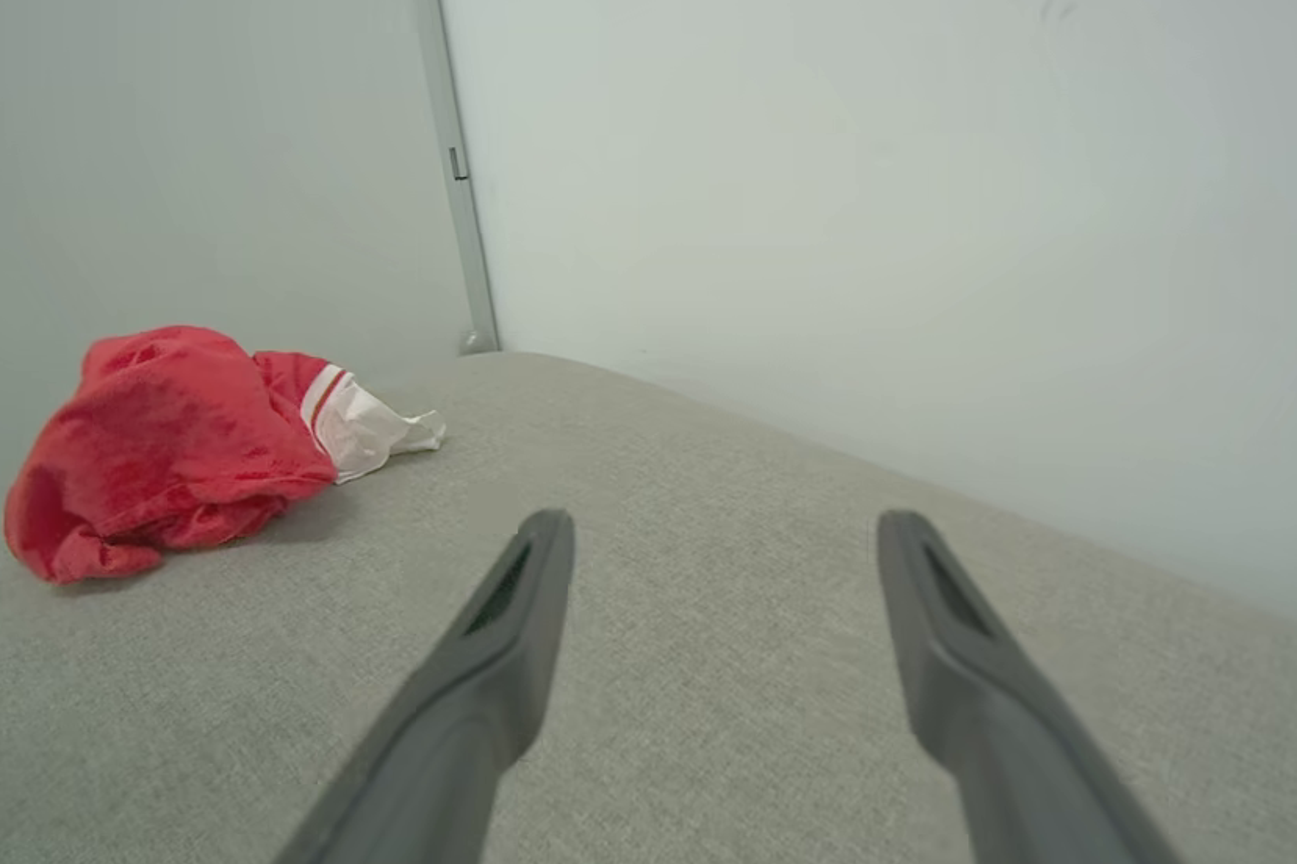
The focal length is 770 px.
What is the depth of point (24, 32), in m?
0.59
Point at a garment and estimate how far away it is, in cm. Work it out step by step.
Position in the image: (188, 450)
Endpoints: (7, 497), (354, 376)
Apparent span = sqrt((354 - 7)**2 + (497 - 376)**2) = 367 px
Real span ~ 19.1 cm
Distance = focal length * real span / apparent span = 770 * 19.1 / 367 = 40.1 cm
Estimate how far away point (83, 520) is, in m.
0.36
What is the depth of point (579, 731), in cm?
27.7
